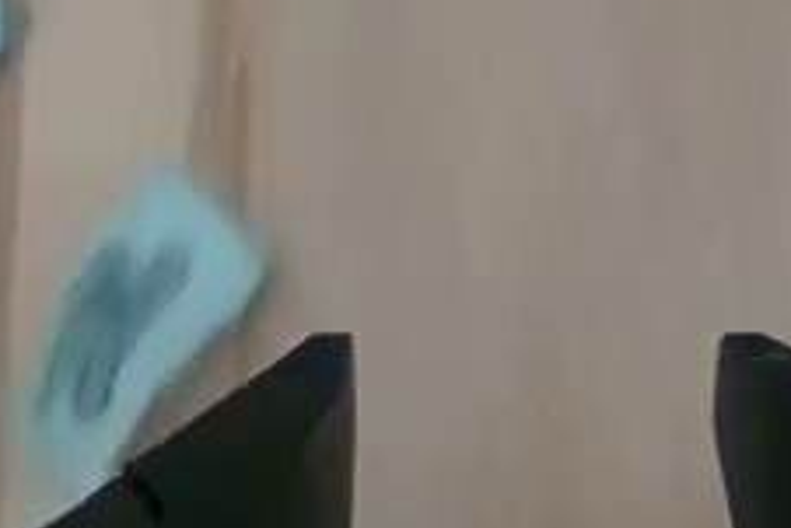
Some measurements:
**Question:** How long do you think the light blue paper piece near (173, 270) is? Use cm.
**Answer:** about 5.3 centimeters

